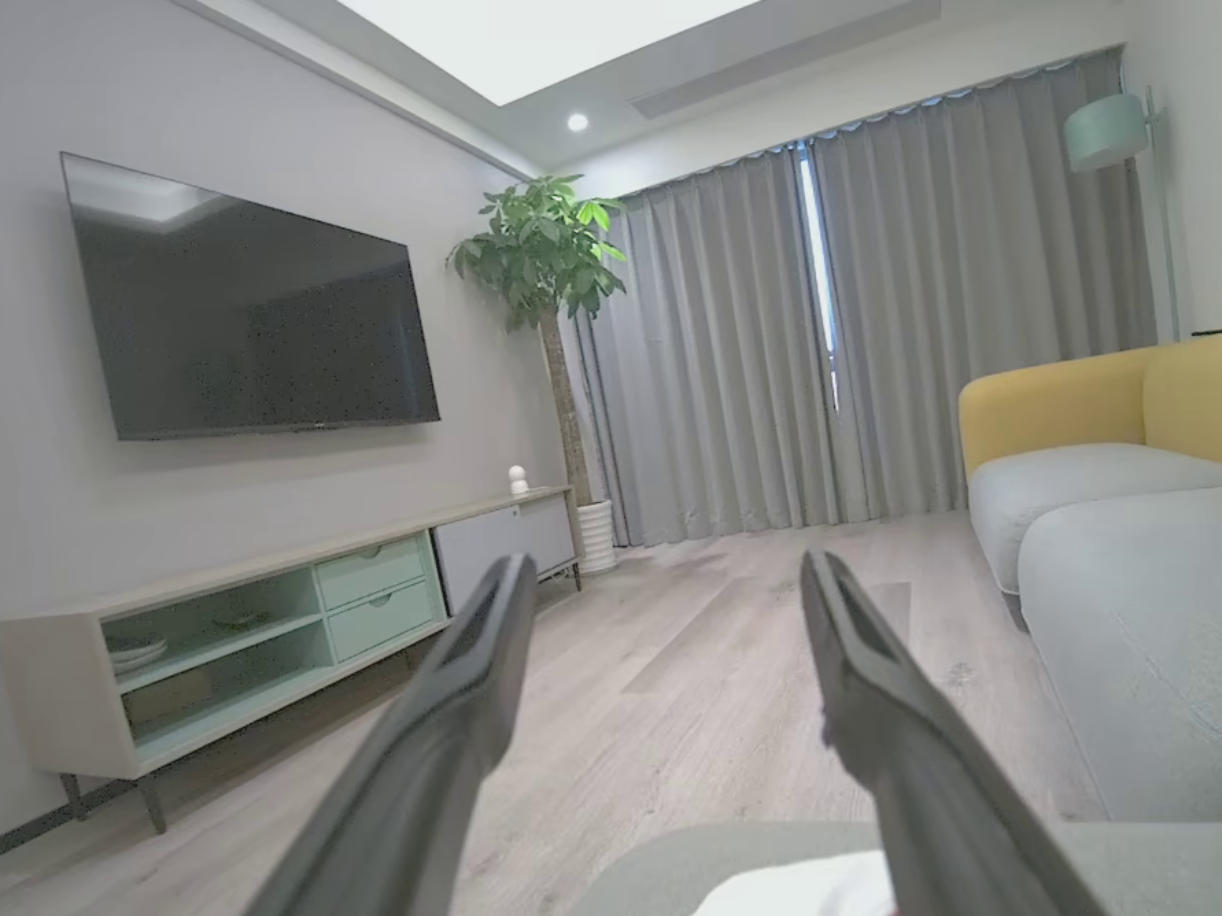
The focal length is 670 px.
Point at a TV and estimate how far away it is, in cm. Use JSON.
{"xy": [251, 300], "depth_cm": 201.6}
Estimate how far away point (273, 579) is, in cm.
187.6
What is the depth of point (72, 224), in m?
1.664
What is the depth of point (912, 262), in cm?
342.7
